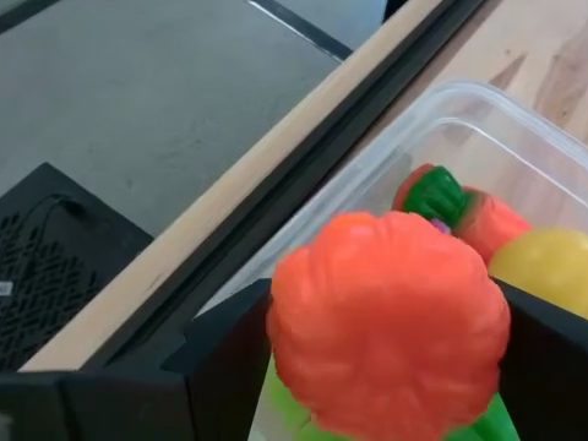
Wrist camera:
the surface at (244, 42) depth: 138.7cm
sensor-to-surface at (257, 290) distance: 9.7cm
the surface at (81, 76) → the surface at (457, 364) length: 150.6cm
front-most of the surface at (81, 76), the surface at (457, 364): the surface at (457, 364)
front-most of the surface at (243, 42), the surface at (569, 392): the surface at (569, 392)
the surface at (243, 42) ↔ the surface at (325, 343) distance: 146.4cm
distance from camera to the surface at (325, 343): 8.0cm
